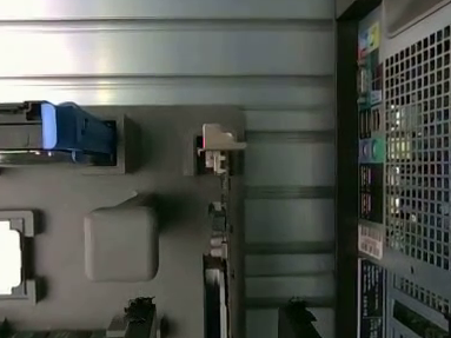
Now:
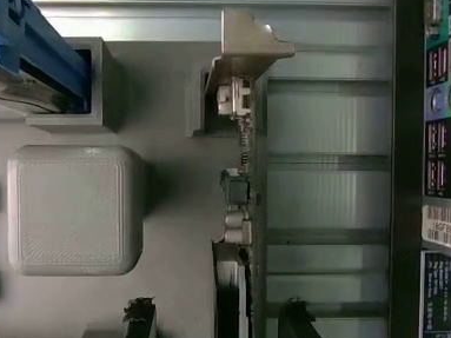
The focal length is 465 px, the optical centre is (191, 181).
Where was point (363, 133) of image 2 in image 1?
[316, 170]
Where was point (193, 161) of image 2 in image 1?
[190, 194]
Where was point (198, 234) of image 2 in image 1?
[193, 247]
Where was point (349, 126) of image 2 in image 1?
[305, 165]
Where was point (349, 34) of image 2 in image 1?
[304, 97]
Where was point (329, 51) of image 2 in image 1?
[290, 109]
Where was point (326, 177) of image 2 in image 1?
[289, 203]
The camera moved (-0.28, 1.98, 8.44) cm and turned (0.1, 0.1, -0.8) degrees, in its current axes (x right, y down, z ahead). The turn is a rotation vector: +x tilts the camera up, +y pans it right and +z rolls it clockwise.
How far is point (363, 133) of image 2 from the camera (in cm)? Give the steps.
Match in image 1: (316, 170)
Lens distortion: small
Without the rotation = (316, 170) rotated by (-0.1, -0.1, 0.8) degrees = (315, 173)
Shift in x = 315 - 363 = -48 px
Pixels from centre = 315 - 191 = 124 px
Depth = (focal length · move right - pixels from centre · move ahead) / shift = (465 · (-0.28) - 124 · 8.44) / (-48) = (-130.2 - 1046.56) / (-48) = -1176.76 / (-48) = 24.5 cm
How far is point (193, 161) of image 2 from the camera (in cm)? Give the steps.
Match in image 1: (190, 194)
Lens distortion: small
Without the rotation = (190, 194) rotated by (-0.1, -0.1, 0.8) degrees = (189, 195)
Shift in y = 195 - 161 = 34 px
Pixels from centre = 195 - 181 = 14 px
Depth = (focal length · move down - pixels from centre · move ahead) / shift = (465 · 1.98 - 14 · 8.44) / 34 = (920.7 - 118.16) / 34 = 802.54 / 34 = 23.6 cm
